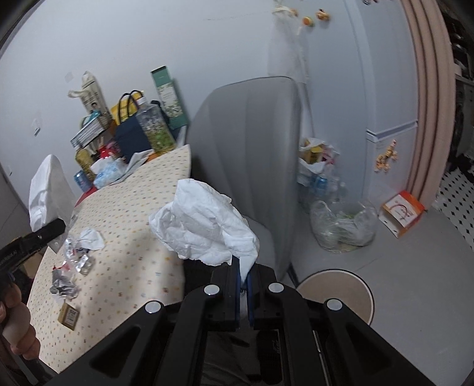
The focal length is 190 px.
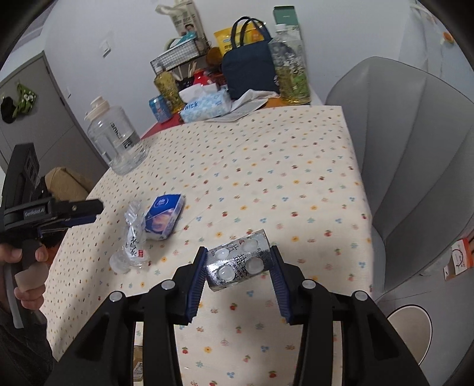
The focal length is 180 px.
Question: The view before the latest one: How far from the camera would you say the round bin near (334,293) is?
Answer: 51.2 cm.

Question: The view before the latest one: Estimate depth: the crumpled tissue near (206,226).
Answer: 11.3 cm.

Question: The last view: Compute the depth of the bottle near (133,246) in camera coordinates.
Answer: 17.7 cm.

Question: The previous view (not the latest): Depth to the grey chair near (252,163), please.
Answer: 55.4 cm.

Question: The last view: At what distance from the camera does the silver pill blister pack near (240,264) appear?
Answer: 10.9 cm.

